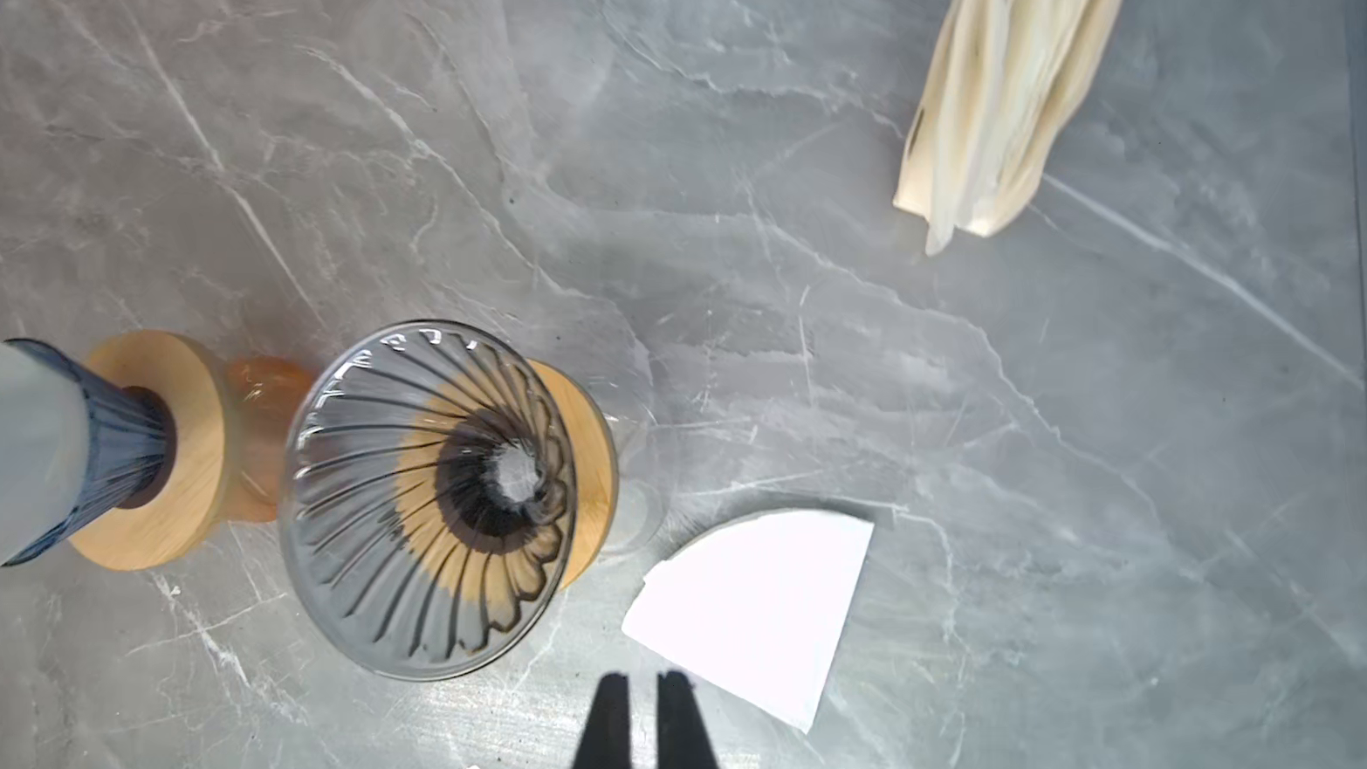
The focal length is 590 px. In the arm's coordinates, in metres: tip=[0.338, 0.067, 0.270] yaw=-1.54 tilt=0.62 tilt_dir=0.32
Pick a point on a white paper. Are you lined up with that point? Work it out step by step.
White paper: at (740, 607)
Where the gripper would land if lowered straight down: (737, 513)
Offset right in the image ≈ 0.000 m
Offset up in the image ≈ -0.051 m
Image right, in the arm's axes = (cos(yaw), sin(yaw)) = (cos(-1.54), sin(-1.54)) = (0.031, -1.000)
Image up, in the arm's axes = (-sin(yaw), cos(yaw)) = (1.000, 0.031)
Move = offset right × image right + offset up × image up = 0.000 × (0.031, -1.000) + (-0.051) × (1.000, 0.031) = (-0.051, -0.002) m
Goal = tip + move = (0.338, 0.067) + (-0.051, -0.002) = (0.287, 0.065) m
Length of the move = √((-0.051)² + (-0.002)²) = 0.051 m
Lined up (within 0.02 m)? 0.051 ≥ 0.02, so no
